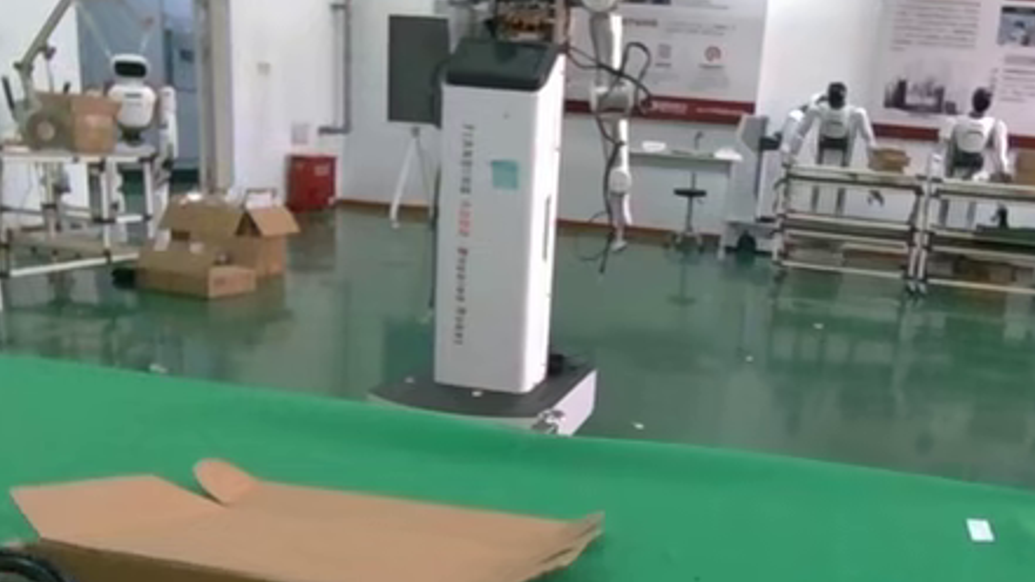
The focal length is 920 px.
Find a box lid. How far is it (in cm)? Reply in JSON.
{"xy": [416, 552], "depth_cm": 57.8}
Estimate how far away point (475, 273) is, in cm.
255.2
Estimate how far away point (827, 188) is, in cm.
609.0
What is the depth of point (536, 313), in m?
2.636
